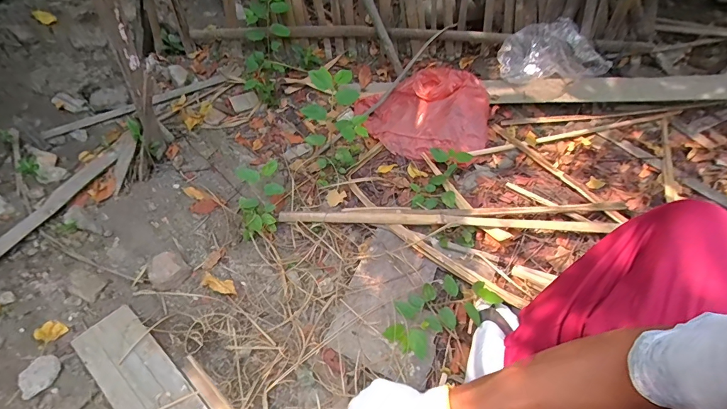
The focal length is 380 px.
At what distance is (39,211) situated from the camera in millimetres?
867

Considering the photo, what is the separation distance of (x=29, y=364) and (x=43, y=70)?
864 millimetres

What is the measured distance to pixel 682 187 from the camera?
1.017m

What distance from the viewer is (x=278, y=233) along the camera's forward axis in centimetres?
93.3

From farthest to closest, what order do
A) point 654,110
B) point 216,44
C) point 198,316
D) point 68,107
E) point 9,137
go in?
1. point 216,44
2. point 654,110
3. point 68,107
4. point 9,137
5. point 198,316

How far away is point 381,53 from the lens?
1.322 m

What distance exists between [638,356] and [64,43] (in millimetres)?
1570

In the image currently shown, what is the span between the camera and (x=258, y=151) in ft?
3.694

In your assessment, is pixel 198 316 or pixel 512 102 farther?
pixel 512 102

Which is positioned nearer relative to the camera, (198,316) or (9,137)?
(198,316)

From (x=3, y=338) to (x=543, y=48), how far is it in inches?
58.32

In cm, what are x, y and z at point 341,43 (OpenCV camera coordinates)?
(-7.8, -55.8, 132.6)

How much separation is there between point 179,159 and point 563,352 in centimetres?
100.9

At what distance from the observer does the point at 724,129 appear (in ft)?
3.814

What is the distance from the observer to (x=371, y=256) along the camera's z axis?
0.867m

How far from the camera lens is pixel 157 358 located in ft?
2.360

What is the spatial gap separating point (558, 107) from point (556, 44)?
0.185 metres

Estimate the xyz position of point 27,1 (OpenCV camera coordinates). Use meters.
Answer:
(-1.034, -0.625, 1.177)

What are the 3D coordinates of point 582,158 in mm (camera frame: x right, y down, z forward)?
(623, -130, 1086)

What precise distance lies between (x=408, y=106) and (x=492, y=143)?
27.5cm

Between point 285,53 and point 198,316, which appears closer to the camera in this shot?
point 198,316

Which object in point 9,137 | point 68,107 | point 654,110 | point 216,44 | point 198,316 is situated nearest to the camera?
point 198,316

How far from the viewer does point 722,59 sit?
1401 millimetres
